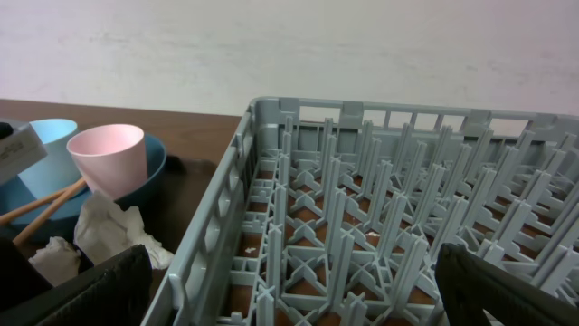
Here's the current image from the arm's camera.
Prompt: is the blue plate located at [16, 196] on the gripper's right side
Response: No

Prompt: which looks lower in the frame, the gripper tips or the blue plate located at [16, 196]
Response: In the frame, the gripper tips appear lower than the blue plate located at [16, 196].

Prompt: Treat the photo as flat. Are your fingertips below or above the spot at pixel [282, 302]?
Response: In the photo, the fingertips are above the spot at pixel [282, 302].

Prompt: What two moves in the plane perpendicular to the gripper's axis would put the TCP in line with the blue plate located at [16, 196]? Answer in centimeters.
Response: Move 32.8cm to the left and 11.3cm down.

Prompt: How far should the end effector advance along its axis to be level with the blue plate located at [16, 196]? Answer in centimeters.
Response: Looks like 22.9cm.

